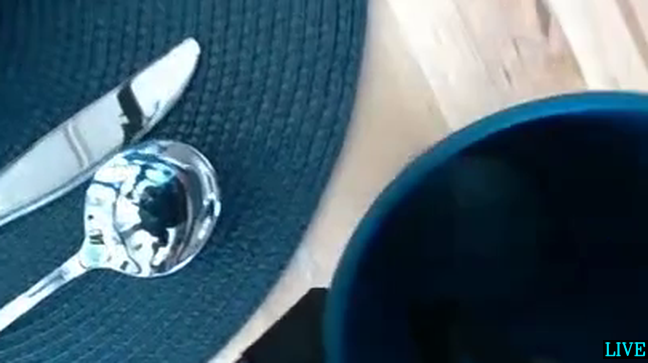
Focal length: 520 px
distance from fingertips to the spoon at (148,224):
83 mm
